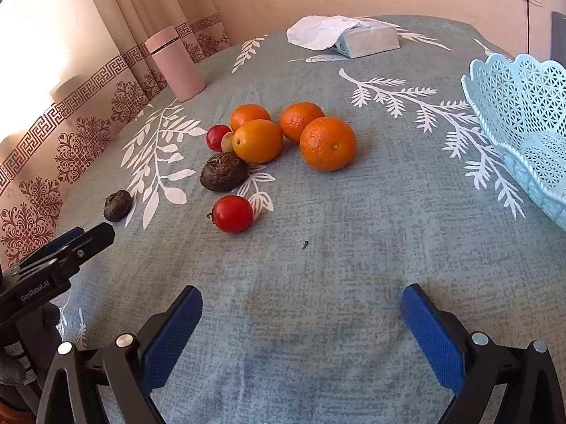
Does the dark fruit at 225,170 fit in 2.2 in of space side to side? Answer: Yes
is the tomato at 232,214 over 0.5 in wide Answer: Yes
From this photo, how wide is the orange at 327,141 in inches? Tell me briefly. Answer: About 1.5 in, judging by the image.
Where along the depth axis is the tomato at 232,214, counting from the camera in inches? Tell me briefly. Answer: The camera is 6.2 in from the tomato at 232,214.
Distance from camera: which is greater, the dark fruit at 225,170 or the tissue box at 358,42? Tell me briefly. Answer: Probably the tissue box.
